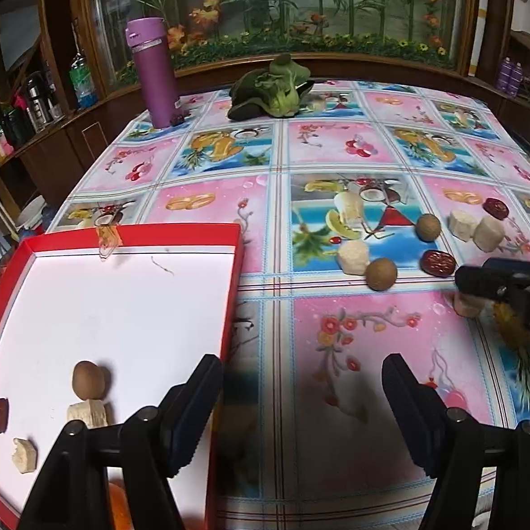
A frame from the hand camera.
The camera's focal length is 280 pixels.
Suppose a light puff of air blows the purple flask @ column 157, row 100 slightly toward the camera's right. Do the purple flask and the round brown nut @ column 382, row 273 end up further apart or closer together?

Closer together

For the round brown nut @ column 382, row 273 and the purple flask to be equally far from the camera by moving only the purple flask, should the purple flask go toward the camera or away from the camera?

Toward the camera

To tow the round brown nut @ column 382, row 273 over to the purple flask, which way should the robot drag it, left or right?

Left

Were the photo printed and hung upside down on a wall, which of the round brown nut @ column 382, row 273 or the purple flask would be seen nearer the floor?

The purple flask

